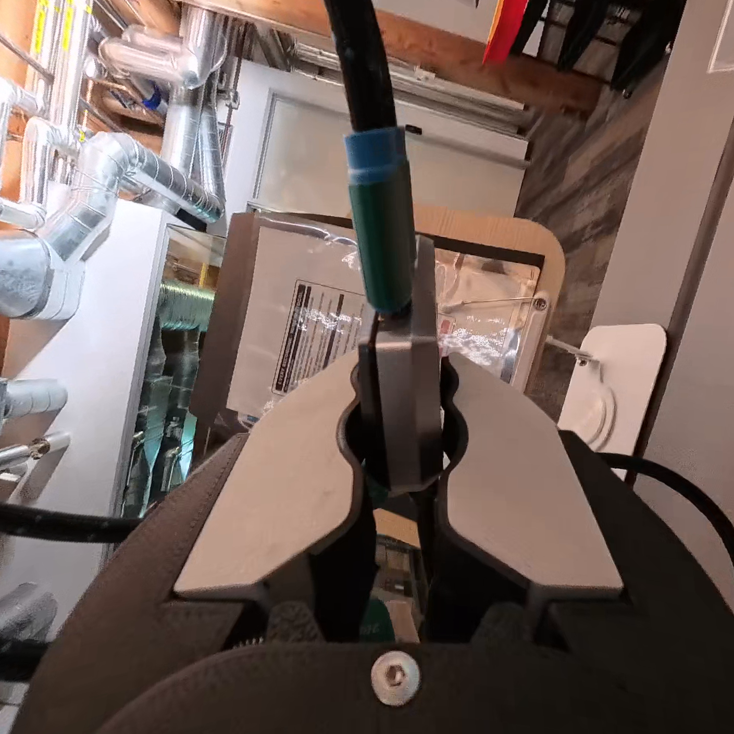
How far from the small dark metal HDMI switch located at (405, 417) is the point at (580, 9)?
256.9 centimeters
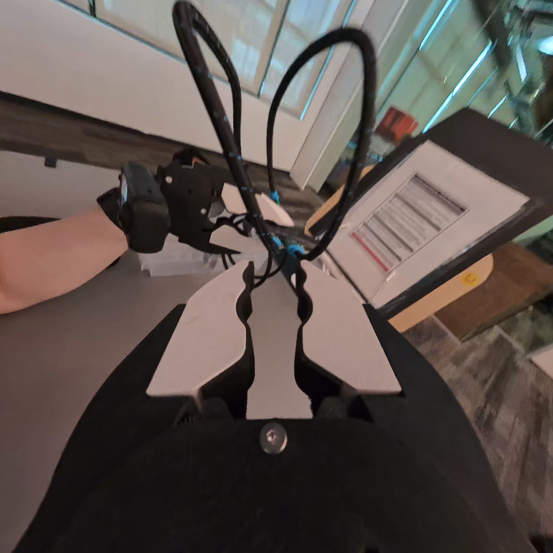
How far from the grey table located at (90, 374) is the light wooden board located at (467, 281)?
60.3 centimeters
